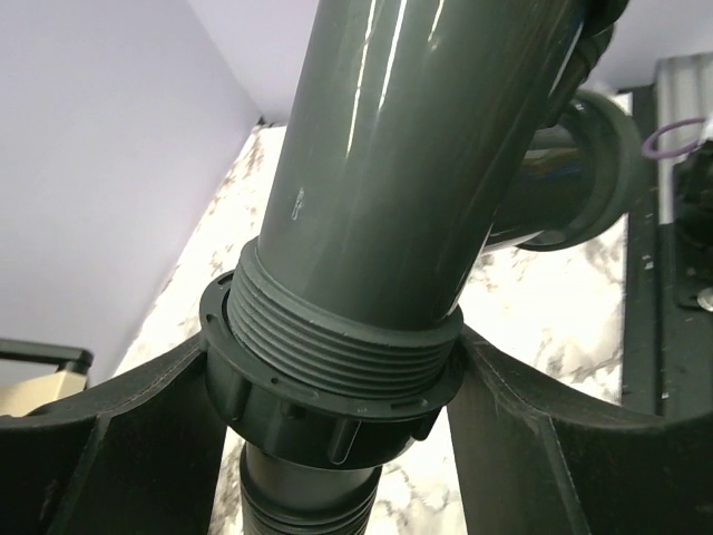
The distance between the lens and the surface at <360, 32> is 78 mm.
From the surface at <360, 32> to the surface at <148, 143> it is 779 mm.
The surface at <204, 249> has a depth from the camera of 790 mm.
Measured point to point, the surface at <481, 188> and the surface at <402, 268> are 23 mm apart.
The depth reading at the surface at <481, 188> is 88 mm.
